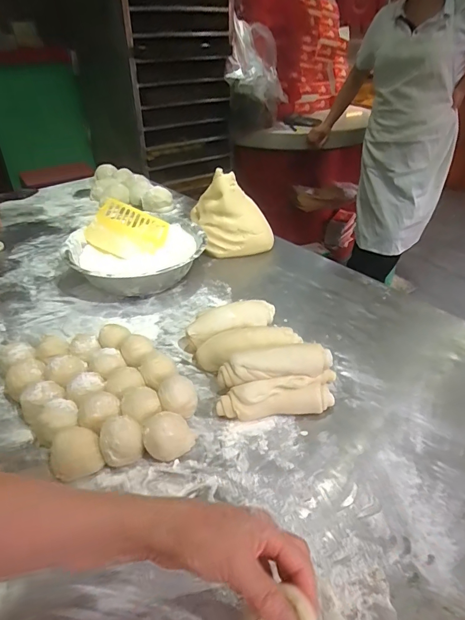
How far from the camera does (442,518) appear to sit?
1.500 ft

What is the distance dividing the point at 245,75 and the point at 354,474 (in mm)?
1785

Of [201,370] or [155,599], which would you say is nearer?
[155,599]

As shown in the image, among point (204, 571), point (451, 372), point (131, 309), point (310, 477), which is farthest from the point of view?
point (131, 309)

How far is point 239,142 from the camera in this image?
2074 mm

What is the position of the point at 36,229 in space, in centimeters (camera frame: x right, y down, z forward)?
(-53.0, -21.9, 112.8)

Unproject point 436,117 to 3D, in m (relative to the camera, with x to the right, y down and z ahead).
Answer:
(0.788, -0.743, 1.607)

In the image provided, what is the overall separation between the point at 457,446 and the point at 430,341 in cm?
20.6

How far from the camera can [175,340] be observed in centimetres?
70.9

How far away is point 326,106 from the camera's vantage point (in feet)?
8.16

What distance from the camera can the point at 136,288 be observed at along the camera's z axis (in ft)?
2.54

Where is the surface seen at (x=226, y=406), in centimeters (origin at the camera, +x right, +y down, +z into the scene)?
(-0.8, 13.1, 56.9)

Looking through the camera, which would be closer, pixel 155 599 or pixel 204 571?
pixel 204 571

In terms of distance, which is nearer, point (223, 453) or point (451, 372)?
point (223, 453)

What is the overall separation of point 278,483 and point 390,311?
43.2 cm

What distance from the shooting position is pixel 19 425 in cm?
56.5

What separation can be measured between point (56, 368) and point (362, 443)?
42.7cm

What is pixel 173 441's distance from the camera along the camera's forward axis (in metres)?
0.49

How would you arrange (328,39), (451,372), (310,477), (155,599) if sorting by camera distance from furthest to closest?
(328,39) > (451,372) > (310,477) > (155,599)

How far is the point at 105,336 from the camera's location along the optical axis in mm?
641

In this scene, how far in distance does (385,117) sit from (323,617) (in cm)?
174.4

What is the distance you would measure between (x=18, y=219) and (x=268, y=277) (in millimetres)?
780

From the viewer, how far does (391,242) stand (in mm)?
1833
